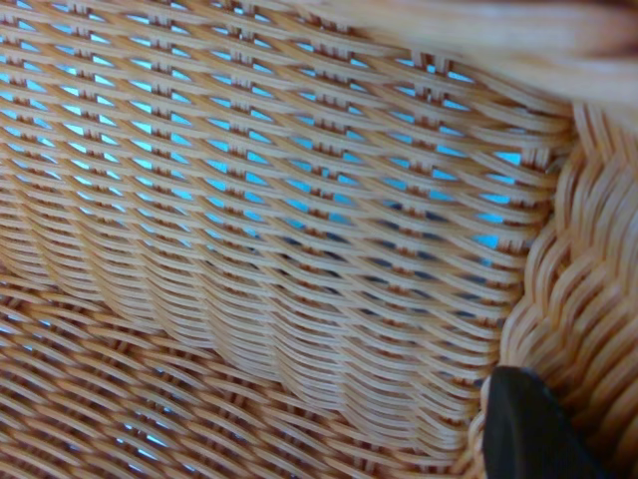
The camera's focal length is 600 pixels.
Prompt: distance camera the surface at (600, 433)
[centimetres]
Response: 11.4 cm

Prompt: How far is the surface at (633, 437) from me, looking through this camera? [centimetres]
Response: 10.4 cm

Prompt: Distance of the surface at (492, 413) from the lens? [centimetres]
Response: 12.1 cm

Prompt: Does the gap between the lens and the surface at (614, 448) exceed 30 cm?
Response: no

